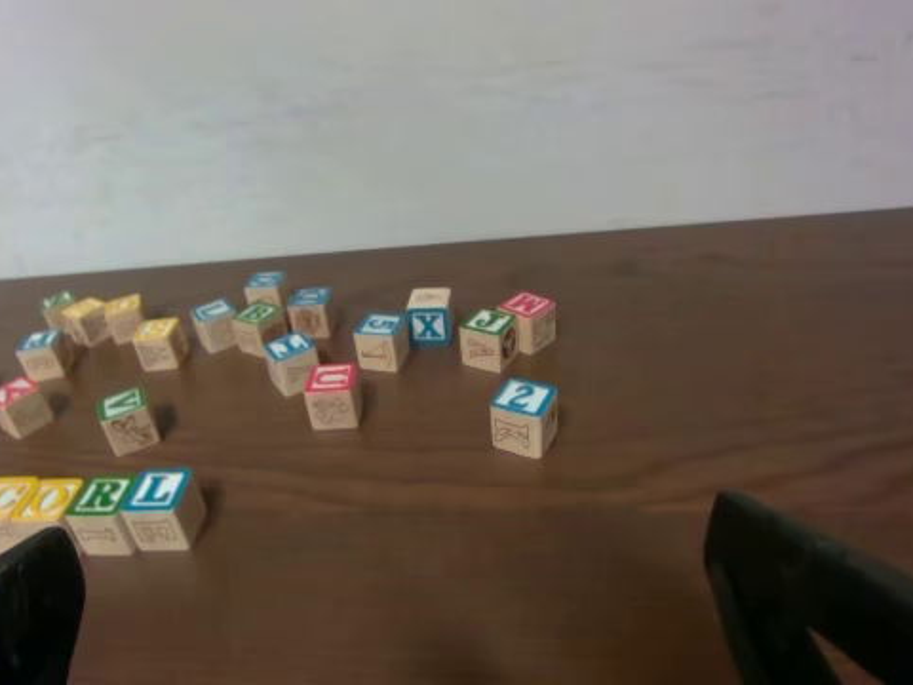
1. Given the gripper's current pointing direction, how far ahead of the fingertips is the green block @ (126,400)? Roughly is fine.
27 cm
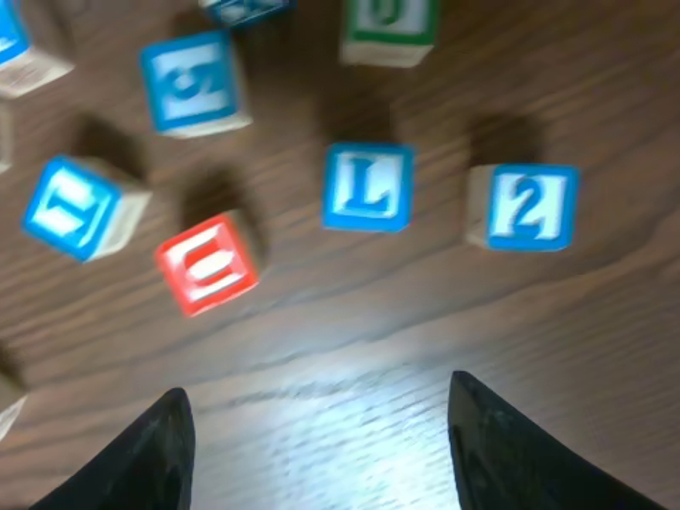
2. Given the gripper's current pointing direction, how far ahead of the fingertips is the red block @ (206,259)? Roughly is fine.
8 cm
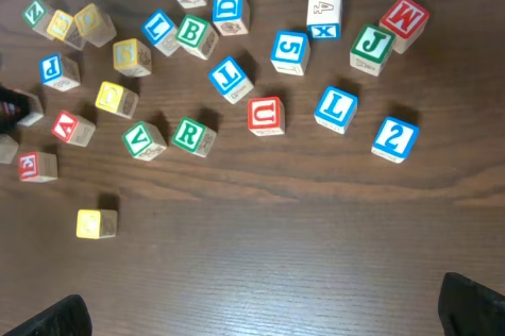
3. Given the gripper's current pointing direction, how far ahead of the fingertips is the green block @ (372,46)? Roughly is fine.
26 cm
